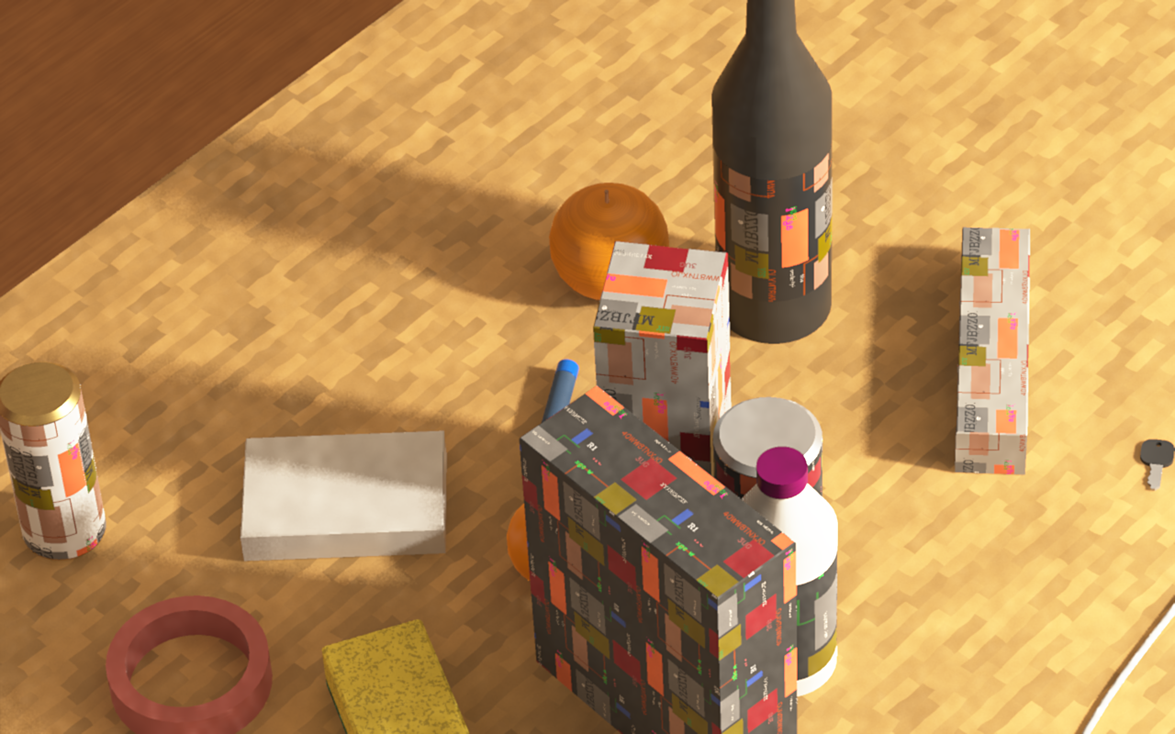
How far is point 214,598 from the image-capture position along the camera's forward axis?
258.5cm

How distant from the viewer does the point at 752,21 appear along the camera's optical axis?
2.58 meters

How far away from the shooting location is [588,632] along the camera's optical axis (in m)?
2.49

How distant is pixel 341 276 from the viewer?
9.201ft

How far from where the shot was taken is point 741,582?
2341mm

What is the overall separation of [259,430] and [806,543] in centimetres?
43.1

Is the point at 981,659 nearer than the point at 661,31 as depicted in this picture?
Yes

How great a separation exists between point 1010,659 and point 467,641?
0.33 metres

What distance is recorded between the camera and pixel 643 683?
2466 millimetres

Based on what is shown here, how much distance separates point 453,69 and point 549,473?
594 mm

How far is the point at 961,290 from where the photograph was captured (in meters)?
2.72

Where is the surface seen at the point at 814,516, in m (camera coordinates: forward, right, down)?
(2.455, 0.133, 0.087)

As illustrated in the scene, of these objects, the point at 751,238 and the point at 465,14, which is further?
the point at 465,14

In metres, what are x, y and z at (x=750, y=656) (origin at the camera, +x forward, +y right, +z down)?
(2.395, 0.093, 0.165)

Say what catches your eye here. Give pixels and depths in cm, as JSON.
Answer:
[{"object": "can", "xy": [50, 461], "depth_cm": 257.0}]

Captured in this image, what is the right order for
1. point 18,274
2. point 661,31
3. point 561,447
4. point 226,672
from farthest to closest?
point 18,274 > point 661,31 > point 226,672 > point 561,447

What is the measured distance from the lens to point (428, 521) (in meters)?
2.62

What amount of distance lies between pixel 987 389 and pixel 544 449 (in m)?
0.37
